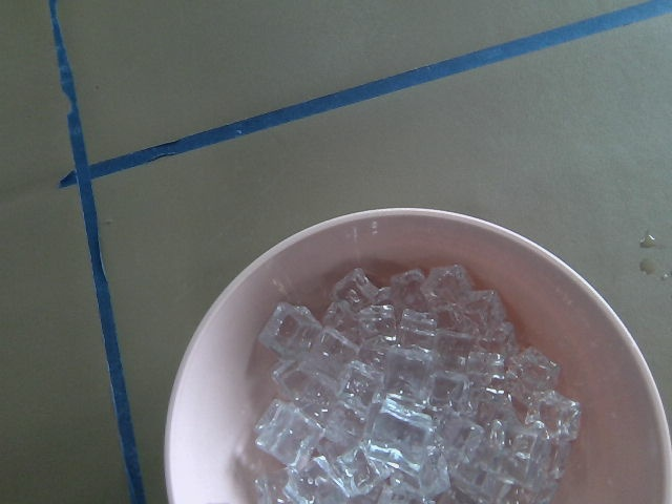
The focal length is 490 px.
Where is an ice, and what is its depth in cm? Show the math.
Position in the image: (290, 331)
Endpoints: (277, 353), (305, 308)
Apparent size = √((305 − 277)² + (353 − 308)²) = 53 px
Physical size ≈ 2.9 cm
Depth = focal length × physical size / apparent size = 490 × 2.9 / 53 = 26.8 cm
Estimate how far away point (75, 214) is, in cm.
33.4
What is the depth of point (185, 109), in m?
0.330
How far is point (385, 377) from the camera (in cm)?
25.0
